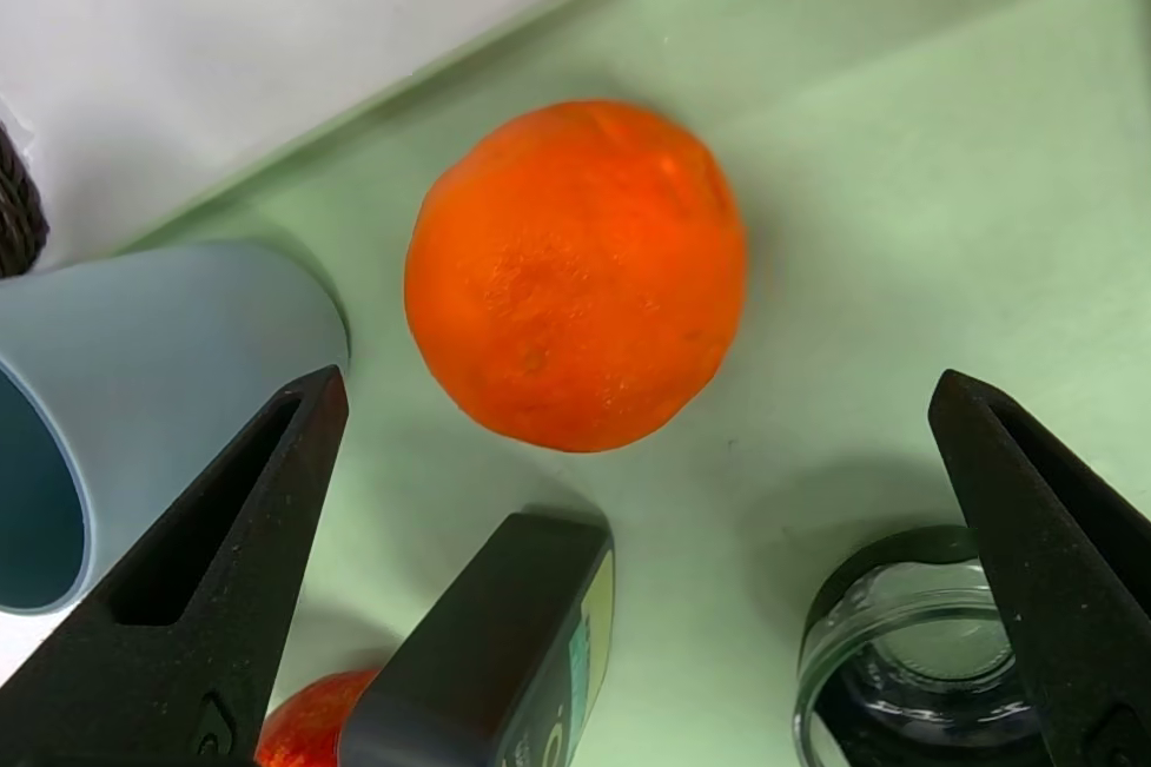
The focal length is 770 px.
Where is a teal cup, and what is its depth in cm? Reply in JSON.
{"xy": [41, 396], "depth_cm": 14.4}
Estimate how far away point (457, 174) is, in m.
0.152
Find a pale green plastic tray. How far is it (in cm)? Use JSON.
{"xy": [968, 145], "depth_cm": 17.7}
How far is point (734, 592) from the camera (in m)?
0.235
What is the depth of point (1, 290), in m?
0.152
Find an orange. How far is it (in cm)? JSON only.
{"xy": [576, 257], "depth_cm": 14.2}
